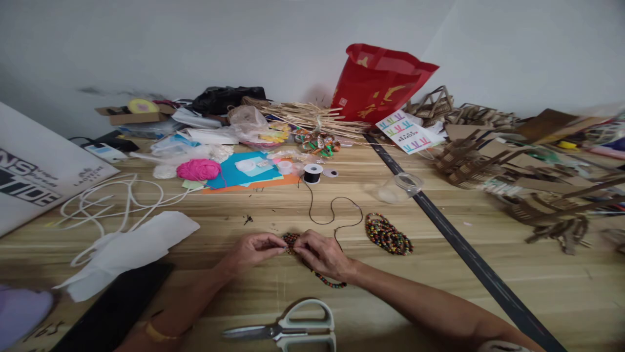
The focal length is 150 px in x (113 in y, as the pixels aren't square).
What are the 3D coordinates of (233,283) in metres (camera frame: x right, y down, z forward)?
(-0.134, 0.254, 0.279)

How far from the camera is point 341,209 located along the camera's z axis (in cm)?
43.1

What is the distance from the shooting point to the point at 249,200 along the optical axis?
1.422 feet

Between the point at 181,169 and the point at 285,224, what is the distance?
1.212 feet

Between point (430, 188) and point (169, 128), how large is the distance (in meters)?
1.054

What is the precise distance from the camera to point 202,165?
1.498 ft

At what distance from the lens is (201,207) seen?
0.402 metres

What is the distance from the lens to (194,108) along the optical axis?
0.659 m

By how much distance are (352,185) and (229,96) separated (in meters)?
0.706

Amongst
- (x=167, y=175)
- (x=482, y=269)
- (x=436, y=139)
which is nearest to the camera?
(x=482, y=269)

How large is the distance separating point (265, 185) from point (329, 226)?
25.0cm

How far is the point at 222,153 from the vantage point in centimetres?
56.7

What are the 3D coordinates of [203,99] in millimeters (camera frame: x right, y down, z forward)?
(-391, -400, 578)

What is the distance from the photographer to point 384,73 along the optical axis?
1.726ft

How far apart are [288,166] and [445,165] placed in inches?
24.73

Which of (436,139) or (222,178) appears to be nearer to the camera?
(222,178)

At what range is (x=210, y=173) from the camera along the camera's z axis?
465mm

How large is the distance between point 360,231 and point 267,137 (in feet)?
1.851

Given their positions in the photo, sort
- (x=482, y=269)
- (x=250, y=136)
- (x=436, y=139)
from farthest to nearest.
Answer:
(x=436, y=139) → (x=250, y=136) → (x=482, y=269)

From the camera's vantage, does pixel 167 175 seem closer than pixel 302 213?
No

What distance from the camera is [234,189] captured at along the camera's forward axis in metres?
0.462

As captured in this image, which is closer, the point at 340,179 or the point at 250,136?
the point at 340,179

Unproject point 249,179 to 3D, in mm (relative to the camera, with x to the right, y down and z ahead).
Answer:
(-187, 1, 501)
